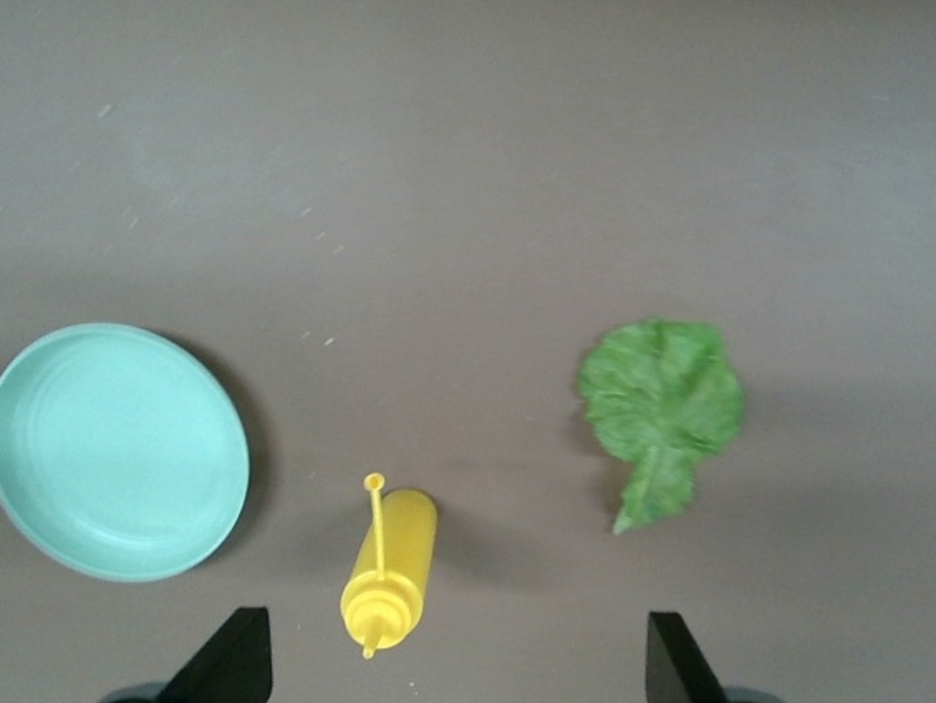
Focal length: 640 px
After rotating the photo 90 degrees clockwise, is the green lettuce leaf lower or higher than the yellow squeeze bottle at <383, 596>?
lower
The arm sets a ruler down so it separates the yellow squeeze bottle at <383, 596> from the green lettuce leaf. Which side of the ruler is the green lettuce leaf on in the image, left or right?
right
